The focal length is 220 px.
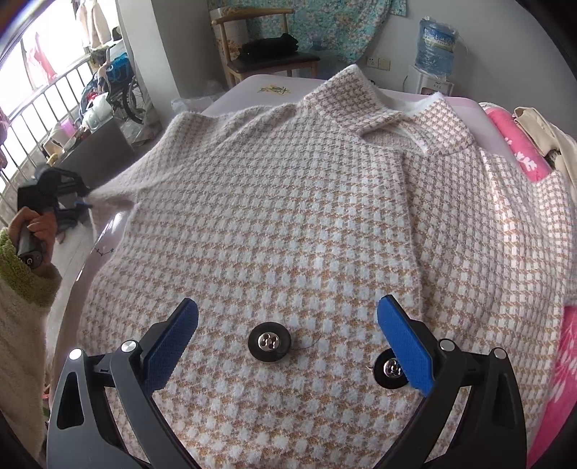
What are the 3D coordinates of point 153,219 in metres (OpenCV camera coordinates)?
(-0.136, -0.021, 0.198)

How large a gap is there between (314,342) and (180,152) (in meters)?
0.28

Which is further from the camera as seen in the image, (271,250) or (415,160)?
(415,160)

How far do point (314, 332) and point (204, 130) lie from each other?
11.90 inches

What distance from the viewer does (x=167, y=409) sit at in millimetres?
103

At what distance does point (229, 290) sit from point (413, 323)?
12.3cm

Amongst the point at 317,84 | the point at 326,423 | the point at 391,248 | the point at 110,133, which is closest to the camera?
the point at 326,423

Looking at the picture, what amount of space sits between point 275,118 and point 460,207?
0.26 meters

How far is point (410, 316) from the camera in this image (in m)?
0.12

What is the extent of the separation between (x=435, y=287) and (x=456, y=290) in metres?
0.02

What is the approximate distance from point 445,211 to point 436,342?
165 millimetres

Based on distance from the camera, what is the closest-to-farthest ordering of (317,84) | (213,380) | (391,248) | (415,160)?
(213,380) < (391,248) < (415,160) < (317,84)

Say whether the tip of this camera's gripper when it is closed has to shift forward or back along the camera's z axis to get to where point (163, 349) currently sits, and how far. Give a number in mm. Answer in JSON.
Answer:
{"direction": "back", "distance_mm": 59}

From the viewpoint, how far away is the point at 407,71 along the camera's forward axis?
104.1cm

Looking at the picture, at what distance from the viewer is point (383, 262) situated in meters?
0.15

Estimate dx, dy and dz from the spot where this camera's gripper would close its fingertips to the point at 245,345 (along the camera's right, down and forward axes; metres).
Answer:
(-0.028, 0.033, 0.002)

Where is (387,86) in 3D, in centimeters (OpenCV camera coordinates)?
(72.6, -109.8, 120.1)

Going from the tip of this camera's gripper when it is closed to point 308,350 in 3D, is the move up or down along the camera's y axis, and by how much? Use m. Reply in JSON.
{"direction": "down", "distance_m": 0.032}

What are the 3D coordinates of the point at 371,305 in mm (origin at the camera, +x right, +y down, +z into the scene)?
(56, 44, 135)

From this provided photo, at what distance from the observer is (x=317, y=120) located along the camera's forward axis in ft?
0.86

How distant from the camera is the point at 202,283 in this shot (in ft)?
0.53

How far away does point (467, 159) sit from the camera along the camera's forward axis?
7.89 inches

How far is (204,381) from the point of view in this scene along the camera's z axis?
11.6 cm

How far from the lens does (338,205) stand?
0.19m

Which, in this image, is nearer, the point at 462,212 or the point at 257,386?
the point at 257,386

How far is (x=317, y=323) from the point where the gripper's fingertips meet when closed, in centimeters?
2.6
